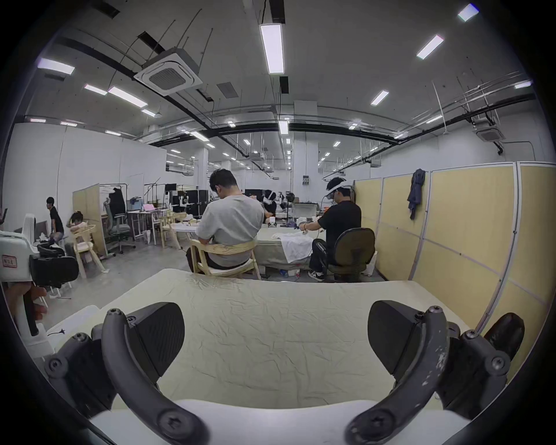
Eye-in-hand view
* **farther object (the spot at pixel 181,215 | the spot at pixel 310,197):** the spot at pixel 310,197
* **d(the spot at pixel 310,197, the spot at pixel 156,232):** 5.45 metres
* **farther item, the spot at pixel 197,300 vs the spot at pixel 375,191:** the spot at pixel 375,191
